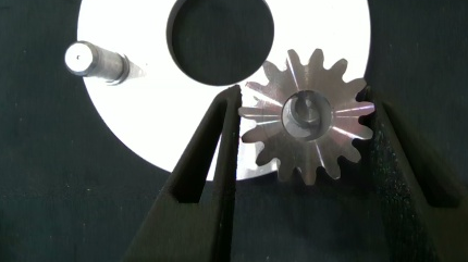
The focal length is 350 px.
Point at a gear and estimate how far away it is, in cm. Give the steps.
Position in the image: (307, 111)
Edges: (250, 119), (368, 114)
Size in pixels = sqrt((368 - 250)^2 + (119 - 114)^2) = 118 px
True size ≈ 3.7 cm
Distance from the camera = focal length * true size / size in pixels = 350 * 3.7 / 118 = 11.0 cm
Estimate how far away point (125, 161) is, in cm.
17.0
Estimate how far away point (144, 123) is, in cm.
16.3
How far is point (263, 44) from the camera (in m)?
0.17
